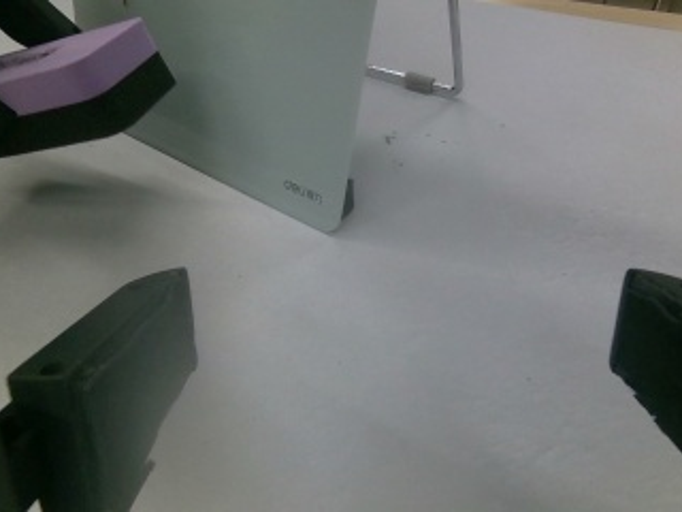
The point at (591, 176) appears at a camera distance of 22 centimetres.
In terms of distance to the camera, between the point at (457, 210) and the point at (43, 73) the larger belongs to the point at (457, 210).
Looking through the camera, the point at (467, 244) is about 19 centimetres away.
The distance from the camera to the point at (567, 22) comes out to 36 centimetres.
In camera coordinates, the point at (43, 295) has a depth of 19 centimetres.
The point at (591, 176) and the point at (631, 178) are 2 centimetres apart.
